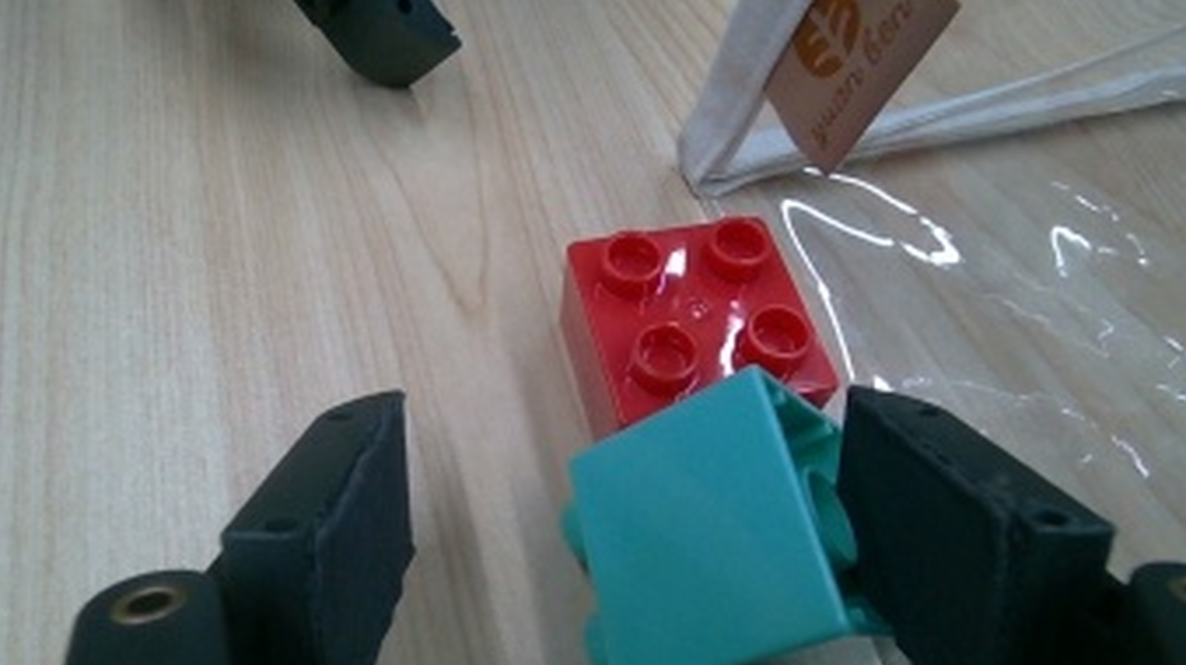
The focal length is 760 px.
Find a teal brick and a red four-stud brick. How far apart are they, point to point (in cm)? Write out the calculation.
Teal brick: pixel (701, 554), depth ~ 8.8 cm
Red four-stud brick: pixel (694, 320), depth ~ 10.7 cm
Gap in the image plane ~ 2.9 cm
Depth gap = 10.7 - 8.8 = 1.9 cm
Distance = sqrt(gap in the image plane**2 + depth gap**2) = sqrt(2.9**2 + 1.9**2) = 3.5 cm
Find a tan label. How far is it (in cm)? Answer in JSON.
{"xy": [858, 36], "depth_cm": 10.0}
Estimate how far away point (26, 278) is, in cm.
12.7
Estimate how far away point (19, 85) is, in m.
0.149
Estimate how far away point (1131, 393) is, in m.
0.127
